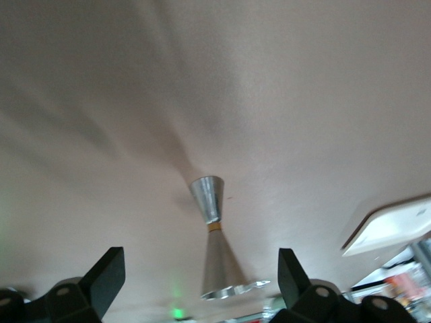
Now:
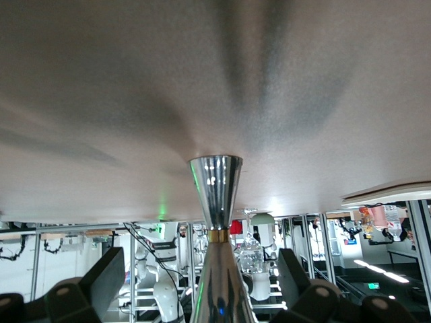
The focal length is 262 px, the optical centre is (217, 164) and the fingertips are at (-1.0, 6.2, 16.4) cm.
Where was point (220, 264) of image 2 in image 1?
[220, 252]
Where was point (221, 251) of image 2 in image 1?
[219, 238]
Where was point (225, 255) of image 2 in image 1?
[223, 240]
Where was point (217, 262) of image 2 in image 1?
[218, 252]
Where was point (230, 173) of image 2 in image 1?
[217, 187]
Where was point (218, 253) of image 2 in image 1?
[217, 241]
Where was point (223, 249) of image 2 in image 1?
[220, 236]
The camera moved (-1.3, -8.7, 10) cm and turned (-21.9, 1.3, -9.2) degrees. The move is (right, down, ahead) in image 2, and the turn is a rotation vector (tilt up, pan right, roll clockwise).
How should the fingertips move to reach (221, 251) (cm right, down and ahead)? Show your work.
Same point in image 1: (219, 238)
Lens distortion: small
Without the rotation = (219, 238) rotated by (21.9, -1.3, 9.2) degrees = (210, 135)
Shift in y = 135 − 251 = -116 px
Pixels from centre = 135 − 164 = -29 px
Depth = (focal length × move down − pixels from centre × move ahead) ÷ shift = (262 × (-8.7) − (-29) × 10) ÷ (-116) = (-2279.4 − (-290)) ÷ (-116) = -1989.4 ÷ (-116) = 17.2 cm
Right of the camera = (x − centre x) × depth ÷ focal length = (221 − 217) × 17.2 ÷ 262 = 0.3 cm
Down from the camera = (y − centre y) × depth ÷ focal length = (251 − 164) × 17.2 ÷ 262 = 5.7 cm
Offset = (right, down, depth) − fingertips = (0.3, 5.7, 17.2) − (-1.0, 6.2, 16.4) = (1.3, -0.5, 0.8) cm
Between the fingers? maybe
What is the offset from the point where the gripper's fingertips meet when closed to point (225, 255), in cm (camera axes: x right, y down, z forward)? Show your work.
Same point in image 1: (223, 240)
Lens distortion: small
Without the rotation = (223, 240) rotated by (21.9, -1.3, 9.2) degrees = (213, 138)
Shift in y = 138 − 255 = -117 px
Pixels from centre = 138 − 164 = -26 px
Depth = (focal length × move down − pixels from centre × move ahead) ÷ shift = (262 × (-8.7) − (-26) × 10) ÷ (-117) = (-2279.4 − (-260)) ÷ (-117) = -2019.4 ÷ (-117) = 17.3 cm
Right of the camera = (x − centre x) × depth ÷ focal length = (225 − 217) × 17.3 ÷ 262 = 0.5 cm
Down from the camera = (y − centre y) × depth ÷ focal length = (255 − 164) × 17.3 ÷ 262 = 6.0 cm
Offset = (right, down, depth) − fingertips = (0.5, 6.0, 17.3) − (-1.0, 6.2, 16.4) = (1.5, -0.2, 0.9) cm
Between the fingers? maybe
